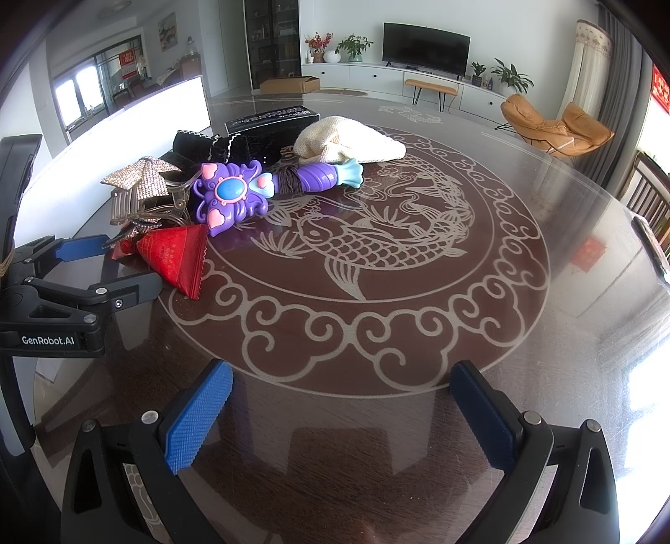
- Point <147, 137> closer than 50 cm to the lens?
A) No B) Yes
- B
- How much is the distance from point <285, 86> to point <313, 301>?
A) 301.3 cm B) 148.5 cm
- A
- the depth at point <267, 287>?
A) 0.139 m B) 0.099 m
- A
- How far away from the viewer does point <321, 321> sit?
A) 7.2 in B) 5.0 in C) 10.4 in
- B
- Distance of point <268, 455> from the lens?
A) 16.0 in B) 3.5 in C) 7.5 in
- B
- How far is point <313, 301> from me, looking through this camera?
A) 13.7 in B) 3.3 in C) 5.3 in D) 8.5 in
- C
